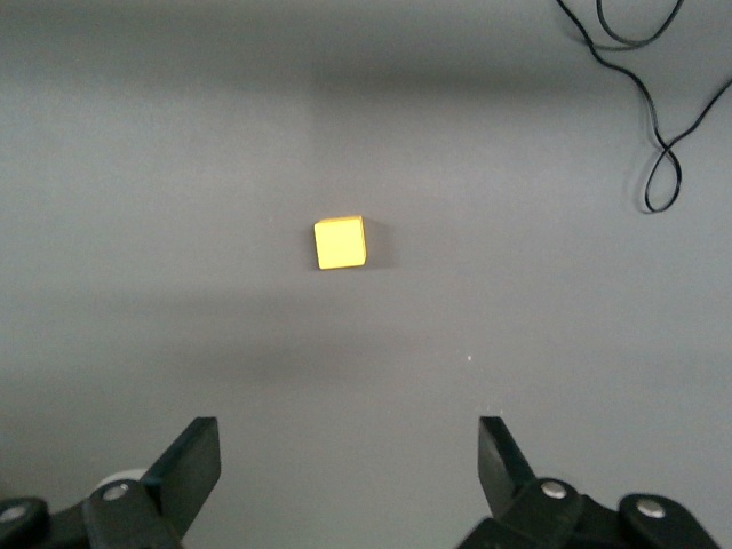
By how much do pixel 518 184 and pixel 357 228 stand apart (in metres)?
0.197

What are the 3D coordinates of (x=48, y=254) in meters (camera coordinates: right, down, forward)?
(-0.399, -0.027, 0.546)

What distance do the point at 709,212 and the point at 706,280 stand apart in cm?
8.2

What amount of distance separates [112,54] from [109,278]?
0.262 meters

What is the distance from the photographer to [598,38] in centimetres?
47.9

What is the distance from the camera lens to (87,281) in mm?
552

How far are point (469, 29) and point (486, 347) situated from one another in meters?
0.368

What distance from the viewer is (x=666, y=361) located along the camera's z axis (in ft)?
1.804

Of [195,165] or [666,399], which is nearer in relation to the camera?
[195,165]

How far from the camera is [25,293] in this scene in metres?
0.557

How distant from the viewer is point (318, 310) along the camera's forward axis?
549 mm

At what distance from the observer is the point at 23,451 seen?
601 millimetres

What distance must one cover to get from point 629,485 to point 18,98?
2.958ft

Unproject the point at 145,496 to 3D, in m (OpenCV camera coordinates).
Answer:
(-0.054, 0.053, 0.106)

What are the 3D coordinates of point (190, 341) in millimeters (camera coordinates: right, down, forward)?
(-228, 83, 563)

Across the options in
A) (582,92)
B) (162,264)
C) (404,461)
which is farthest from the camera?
(404,461)

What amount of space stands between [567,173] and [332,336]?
341mm

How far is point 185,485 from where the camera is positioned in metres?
0.125

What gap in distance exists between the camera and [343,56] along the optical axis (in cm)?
49.1

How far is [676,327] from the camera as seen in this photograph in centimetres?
54.1

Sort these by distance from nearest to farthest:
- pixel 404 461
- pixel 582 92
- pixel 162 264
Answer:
pixel 582 92 < pixel 162 264 < pixel 404 461

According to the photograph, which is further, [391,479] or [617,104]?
[391,479]

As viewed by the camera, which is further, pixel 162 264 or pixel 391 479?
pixel 391 479
